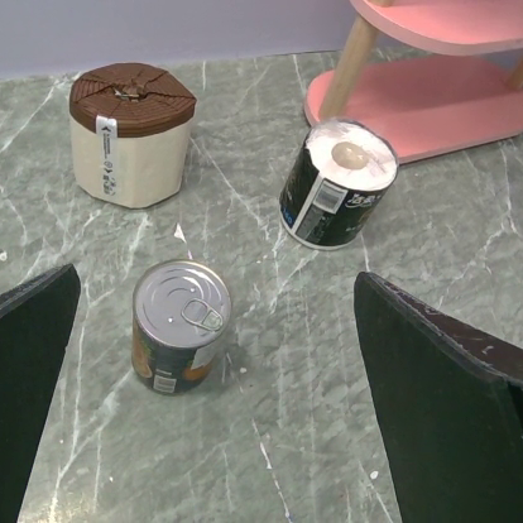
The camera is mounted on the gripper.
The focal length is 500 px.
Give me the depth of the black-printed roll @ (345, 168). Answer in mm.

~491 mm

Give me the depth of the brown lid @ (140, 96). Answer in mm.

~482 mm

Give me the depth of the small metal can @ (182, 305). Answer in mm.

~368 mm

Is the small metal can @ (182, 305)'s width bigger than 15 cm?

no

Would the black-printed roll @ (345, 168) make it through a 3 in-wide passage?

no

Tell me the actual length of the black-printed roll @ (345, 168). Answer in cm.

~14.0 cm

